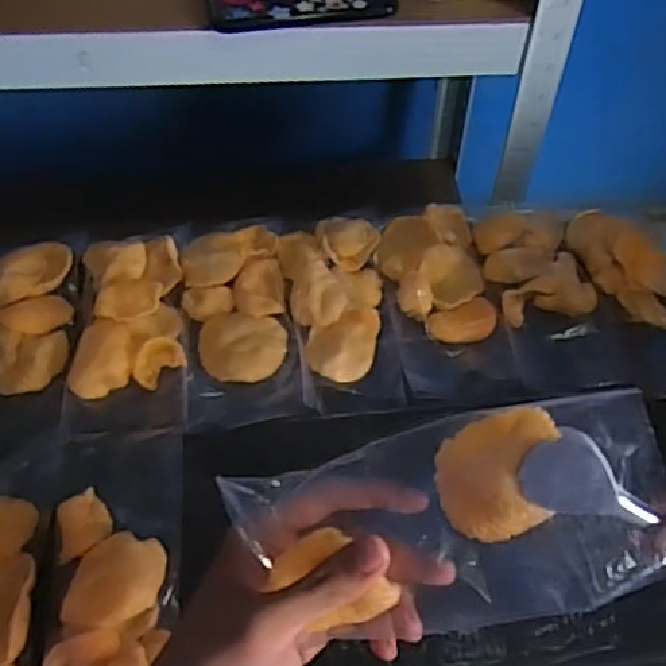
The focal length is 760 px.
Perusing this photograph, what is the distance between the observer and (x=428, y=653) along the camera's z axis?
458mm

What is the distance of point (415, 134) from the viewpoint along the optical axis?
1065mm

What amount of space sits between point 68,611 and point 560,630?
0.297 m

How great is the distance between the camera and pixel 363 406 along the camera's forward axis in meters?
0.568

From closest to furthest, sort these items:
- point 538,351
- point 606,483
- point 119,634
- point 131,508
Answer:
point 606,483 → point 119,634 → point 131,508 → point 538,351

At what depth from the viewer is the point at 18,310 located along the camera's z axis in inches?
23.40

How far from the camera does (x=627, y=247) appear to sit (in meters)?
0.614

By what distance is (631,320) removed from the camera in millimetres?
586

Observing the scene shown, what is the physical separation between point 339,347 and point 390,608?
0.269 m

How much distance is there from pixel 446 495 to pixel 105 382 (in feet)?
1.063

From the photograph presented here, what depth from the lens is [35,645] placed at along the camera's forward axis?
456mm

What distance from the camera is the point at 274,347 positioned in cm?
58.0

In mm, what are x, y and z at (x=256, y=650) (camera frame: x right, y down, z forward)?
(-31, 129, 310)

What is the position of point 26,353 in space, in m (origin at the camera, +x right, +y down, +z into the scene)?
(-0.229, 0.016, 0.574)

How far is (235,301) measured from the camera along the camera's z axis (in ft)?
1.996

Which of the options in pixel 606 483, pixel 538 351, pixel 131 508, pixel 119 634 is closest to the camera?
pixel 606 483

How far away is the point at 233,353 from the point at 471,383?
17.8cm

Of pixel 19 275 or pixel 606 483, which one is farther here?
pixel 19 275

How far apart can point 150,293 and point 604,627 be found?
15.43 inches

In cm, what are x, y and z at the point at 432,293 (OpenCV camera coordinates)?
(7.8, -3.1, 59.9)

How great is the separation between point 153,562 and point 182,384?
0.136 meters

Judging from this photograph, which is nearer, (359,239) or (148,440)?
(148,440)

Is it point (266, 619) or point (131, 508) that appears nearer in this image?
point (266, 619)
